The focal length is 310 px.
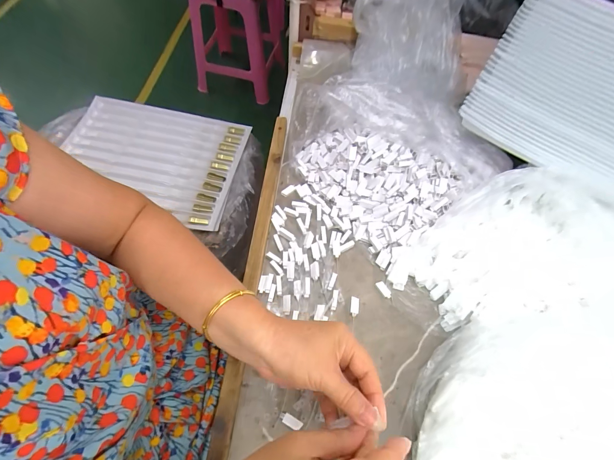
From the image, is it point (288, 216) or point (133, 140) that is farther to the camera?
point (133, 140)

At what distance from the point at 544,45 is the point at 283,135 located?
0.359 metres

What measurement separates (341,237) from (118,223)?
275mm

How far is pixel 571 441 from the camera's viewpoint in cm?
29.9

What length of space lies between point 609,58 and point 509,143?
0.123 m

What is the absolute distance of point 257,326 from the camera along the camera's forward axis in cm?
25.9

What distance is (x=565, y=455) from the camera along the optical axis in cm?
29.3

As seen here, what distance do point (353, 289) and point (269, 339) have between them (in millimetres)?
187

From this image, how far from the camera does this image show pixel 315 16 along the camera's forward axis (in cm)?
63.0

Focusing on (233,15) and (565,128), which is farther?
(233,15)

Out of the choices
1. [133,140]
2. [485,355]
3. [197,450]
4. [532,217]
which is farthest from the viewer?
[133,140]

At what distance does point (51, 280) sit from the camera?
0.678 feet

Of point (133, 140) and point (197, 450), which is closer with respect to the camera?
point (197, 450)

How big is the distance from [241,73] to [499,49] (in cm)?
136.0

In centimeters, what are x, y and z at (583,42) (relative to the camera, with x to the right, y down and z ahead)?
(31.5, -21.5, 34.8)

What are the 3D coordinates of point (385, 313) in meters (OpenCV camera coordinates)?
(0.103, 0.110, 0.403)

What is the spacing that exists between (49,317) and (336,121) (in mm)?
431

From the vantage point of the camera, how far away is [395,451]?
0.677 feet

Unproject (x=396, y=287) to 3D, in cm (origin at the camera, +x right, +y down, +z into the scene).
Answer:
(12.2, 7.8, 41.6)

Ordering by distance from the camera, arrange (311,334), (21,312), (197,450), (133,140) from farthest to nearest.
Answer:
1. (133,140)
2. (197,450)
3. (311,334)
4. (21,312)

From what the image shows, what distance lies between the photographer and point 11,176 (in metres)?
0.200

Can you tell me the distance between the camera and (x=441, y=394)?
32.0cm

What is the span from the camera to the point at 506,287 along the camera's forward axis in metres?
0.384
